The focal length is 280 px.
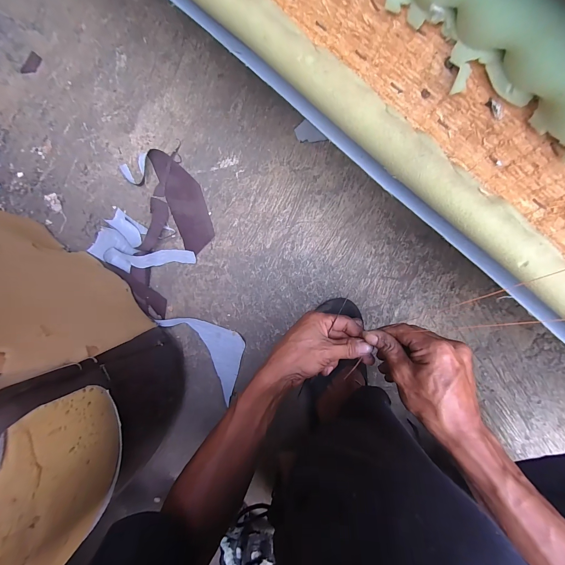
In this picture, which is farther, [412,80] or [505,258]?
[505,258]

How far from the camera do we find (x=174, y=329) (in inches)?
22.63

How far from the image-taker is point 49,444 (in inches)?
10.51

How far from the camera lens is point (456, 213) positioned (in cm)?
22.7

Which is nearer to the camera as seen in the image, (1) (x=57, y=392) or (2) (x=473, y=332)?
(1) (x=57, y=392)

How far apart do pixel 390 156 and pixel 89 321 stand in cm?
42.4

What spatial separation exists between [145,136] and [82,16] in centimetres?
27.1

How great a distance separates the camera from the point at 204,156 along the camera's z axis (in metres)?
0.543

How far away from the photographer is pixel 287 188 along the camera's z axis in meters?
0.524

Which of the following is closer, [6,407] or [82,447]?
[6,407]

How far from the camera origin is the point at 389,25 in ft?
0.625

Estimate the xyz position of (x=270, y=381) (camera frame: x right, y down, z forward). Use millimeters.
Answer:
(-14, 116, 323)

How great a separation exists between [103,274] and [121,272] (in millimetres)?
38

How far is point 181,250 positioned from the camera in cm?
55.7

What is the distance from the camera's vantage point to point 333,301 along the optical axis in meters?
0.509

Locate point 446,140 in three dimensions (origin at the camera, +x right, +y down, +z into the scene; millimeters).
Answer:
(127, -111, 216)

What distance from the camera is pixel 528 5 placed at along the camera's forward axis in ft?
0.428

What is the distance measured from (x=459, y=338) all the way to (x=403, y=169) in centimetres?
39.2

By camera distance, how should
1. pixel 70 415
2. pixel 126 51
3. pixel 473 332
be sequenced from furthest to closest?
pixel 126 51, pixel 473 332, pixel 70 415

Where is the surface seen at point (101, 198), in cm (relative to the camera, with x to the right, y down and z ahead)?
(-38.0, -17.5, 58.1)

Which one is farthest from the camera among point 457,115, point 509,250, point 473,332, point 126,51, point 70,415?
point 126,51

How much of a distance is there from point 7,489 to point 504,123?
47.9 cm

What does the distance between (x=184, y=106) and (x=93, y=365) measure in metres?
0.491
